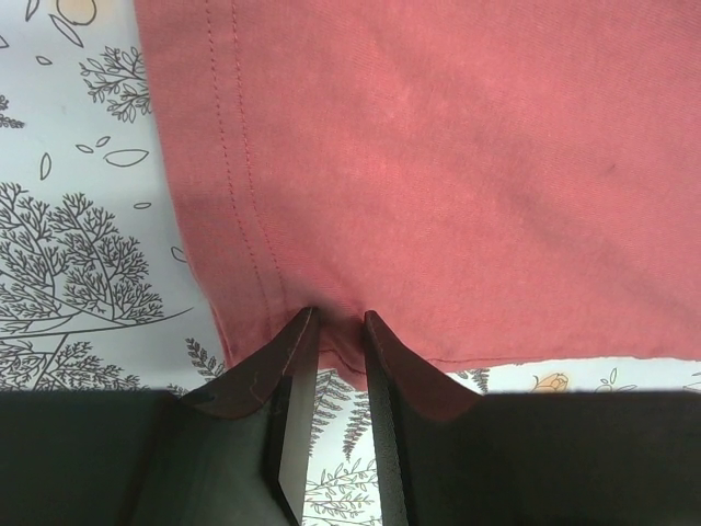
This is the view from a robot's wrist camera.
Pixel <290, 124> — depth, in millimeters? 120
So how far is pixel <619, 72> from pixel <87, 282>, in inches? 7
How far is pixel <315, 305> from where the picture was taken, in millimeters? 147
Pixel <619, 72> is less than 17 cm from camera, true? yes
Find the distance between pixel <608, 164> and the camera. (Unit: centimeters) 15
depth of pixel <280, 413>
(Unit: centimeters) 6
